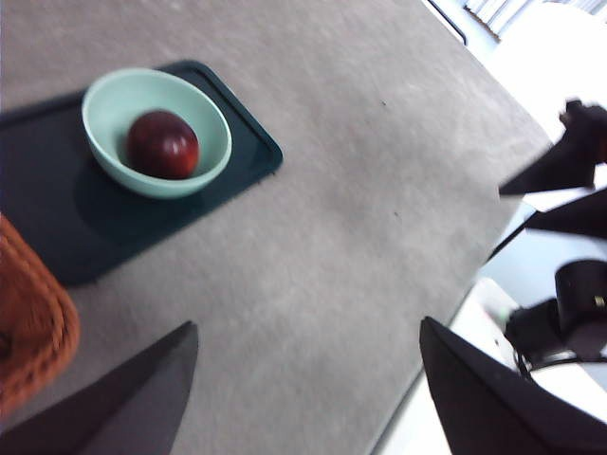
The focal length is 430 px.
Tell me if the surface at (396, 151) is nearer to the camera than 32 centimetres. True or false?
False.

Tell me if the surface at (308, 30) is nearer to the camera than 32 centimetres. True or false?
False.

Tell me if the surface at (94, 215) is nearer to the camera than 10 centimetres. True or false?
False.

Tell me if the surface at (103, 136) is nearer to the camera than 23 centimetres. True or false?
False.

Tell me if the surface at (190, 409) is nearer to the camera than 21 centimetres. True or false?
False.

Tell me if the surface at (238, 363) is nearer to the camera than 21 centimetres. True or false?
False.

